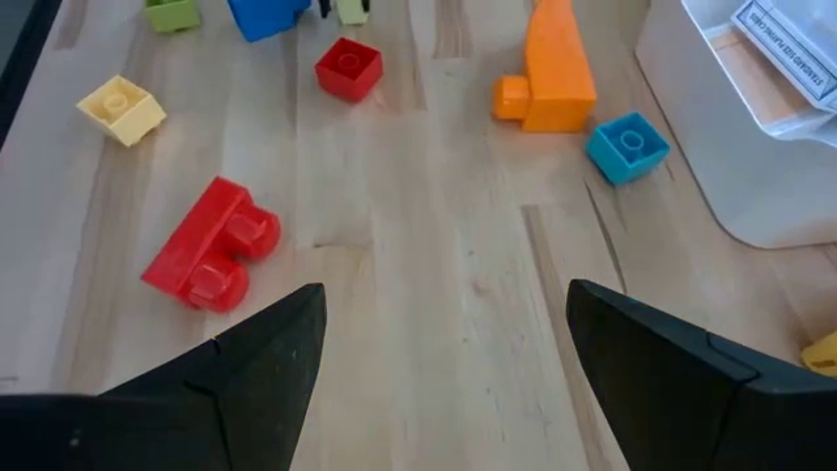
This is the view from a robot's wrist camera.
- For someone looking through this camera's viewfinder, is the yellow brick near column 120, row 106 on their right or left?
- Left.
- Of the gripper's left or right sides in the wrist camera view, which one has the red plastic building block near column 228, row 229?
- Left.
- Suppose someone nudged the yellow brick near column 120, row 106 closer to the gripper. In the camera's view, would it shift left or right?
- Right.
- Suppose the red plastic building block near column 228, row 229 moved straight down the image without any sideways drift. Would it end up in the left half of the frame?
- Yes.
